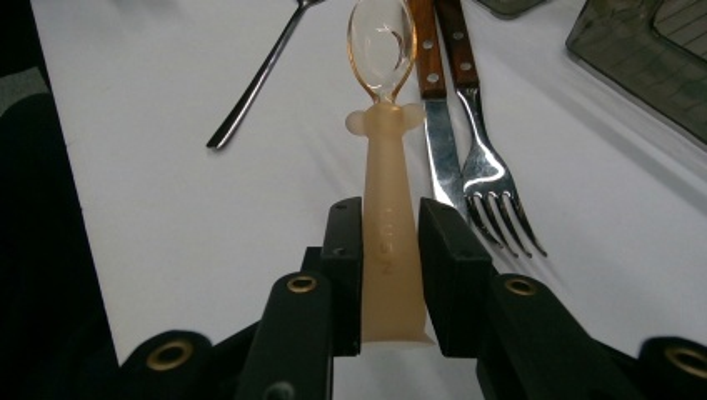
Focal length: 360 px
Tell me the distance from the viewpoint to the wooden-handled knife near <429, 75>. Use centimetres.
about 19.4 centimetres

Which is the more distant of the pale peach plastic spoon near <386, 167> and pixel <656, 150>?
pixel <656, 150>

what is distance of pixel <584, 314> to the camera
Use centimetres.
about 13.3 centimetres

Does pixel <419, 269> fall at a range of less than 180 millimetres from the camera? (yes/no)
yes

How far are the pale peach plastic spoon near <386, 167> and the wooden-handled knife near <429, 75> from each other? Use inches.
about 4.5 inches

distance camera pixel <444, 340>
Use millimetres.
about 75 millimetres

